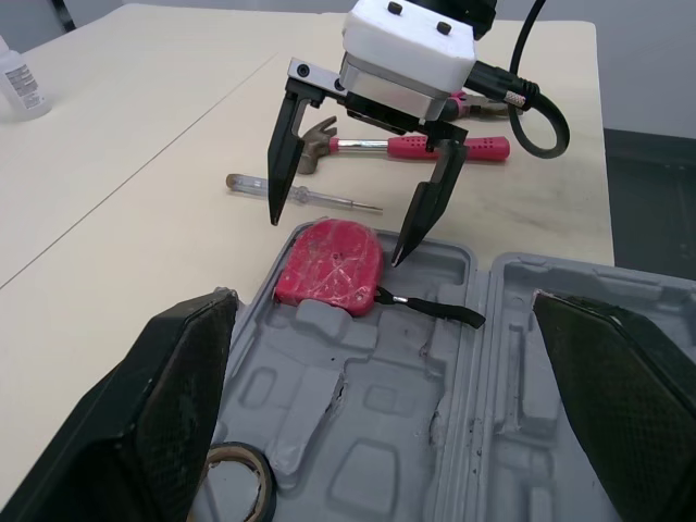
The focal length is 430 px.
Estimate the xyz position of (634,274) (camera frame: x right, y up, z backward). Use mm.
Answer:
(159, -8, -235)

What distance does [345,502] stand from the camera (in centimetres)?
17.8

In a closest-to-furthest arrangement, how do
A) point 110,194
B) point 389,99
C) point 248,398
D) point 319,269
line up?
1. point 389,99
2. point 248,398
3. point 319,269
4. point 110,194

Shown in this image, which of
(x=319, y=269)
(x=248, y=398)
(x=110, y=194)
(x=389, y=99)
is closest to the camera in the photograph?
(x=389, y=99)

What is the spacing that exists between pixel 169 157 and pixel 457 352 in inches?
13.16

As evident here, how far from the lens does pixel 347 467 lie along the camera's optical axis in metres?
0.188

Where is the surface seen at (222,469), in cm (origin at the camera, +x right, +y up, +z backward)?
(-5.6, -9.2, -18.7)

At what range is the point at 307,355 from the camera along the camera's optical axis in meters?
0.227

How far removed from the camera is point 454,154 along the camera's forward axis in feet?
0.713

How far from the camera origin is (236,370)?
0.720ft

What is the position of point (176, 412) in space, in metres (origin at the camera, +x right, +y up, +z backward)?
(-0.027, -0.023, -0.065)

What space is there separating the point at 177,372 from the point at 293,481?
0.142 meters

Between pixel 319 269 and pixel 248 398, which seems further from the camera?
pixel 319 269

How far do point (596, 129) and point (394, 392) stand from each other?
0.323m

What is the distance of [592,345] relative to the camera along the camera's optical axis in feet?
0.255

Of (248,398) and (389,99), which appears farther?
(248,398)

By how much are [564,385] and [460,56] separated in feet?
0.370

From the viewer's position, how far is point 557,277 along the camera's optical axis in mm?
248

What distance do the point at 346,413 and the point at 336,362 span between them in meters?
0.028

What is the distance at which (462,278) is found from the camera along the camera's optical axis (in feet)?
0.860

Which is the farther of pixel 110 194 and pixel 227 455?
pixel 110 194

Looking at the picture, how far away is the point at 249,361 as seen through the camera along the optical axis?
225 millimetres

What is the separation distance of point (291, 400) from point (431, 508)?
0.079 metres
